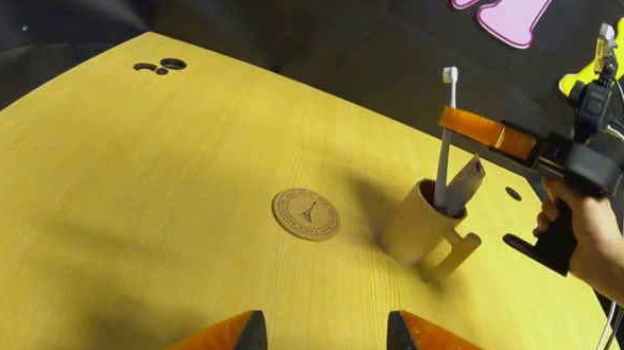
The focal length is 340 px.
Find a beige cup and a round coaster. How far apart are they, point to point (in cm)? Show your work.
Beige cup: at (417, 226), depth ≈ 38.4 cm
Round coaster: at (305, 213), depth ≈ 41.8 cm
Difference in the image plane ≈ 13.5 cm
Depth difference = 41.8 − 38.4 = 3.4 cm
Total distance = √(difference in the image plane² + depth difference²) = √(13.5² + 3.4²) = 13.9 cm
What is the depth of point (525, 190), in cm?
83.0
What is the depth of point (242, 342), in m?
0.11
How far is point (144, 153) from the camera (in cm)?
37.9
